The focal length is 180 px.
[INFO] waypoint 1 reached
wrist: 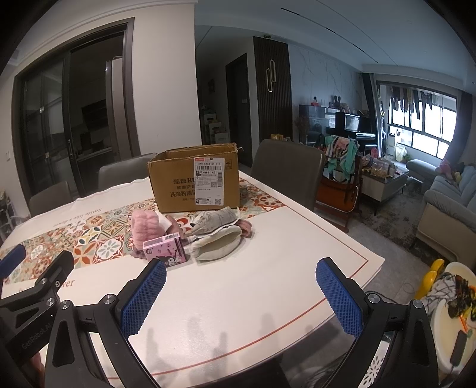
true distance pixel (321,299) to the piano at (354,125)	4.39 m.
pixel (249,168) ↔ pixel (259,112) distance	1.07 m.
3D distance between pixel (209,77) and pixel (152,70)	3.09 m.
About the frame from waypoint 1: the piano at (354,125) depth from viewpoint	3.29 m.
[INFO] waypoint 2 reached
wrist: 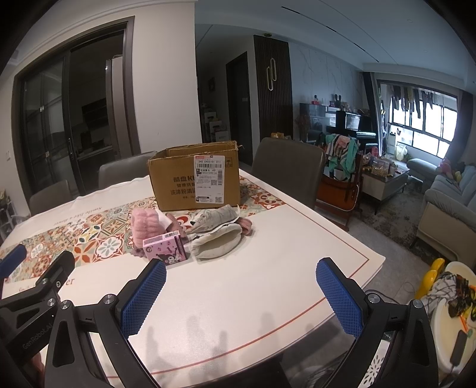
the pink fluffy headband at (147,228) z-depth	0.31 m.
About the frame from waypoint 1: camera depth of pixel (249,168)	3.30 m.
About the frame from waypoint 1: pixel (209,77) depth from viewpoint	3.58 m.
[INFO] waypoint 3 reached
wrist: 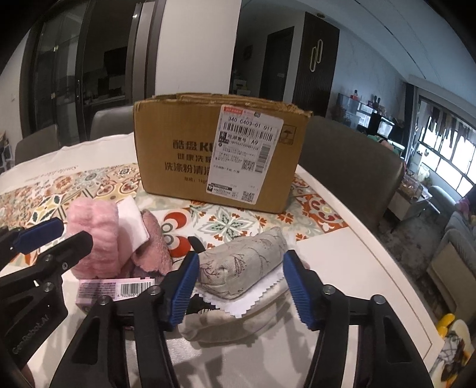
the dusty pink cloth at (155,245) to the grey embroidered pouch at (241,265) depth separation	0.05 m.
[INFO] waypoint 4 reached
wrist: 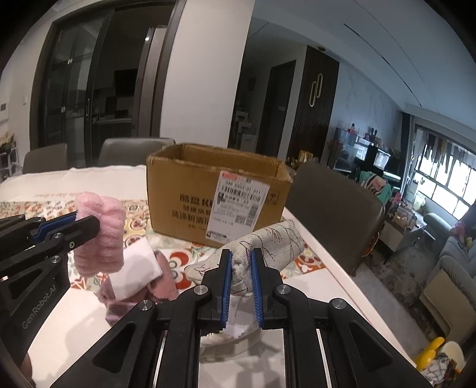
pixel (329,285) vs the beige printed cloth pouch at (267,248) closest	The beige printed cloth pouch at (267,248).
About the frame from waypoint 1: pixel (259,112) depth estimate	2.52 m.
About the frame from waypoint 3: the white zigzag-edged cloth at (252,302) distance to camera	0.12 m.
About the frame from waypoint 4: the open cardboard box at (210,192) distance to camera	0.27 m.
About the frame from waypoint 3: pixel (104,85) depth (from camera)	2.22 m.
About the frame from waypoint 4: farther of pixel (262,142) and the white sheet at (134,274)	Pixel (262,142).
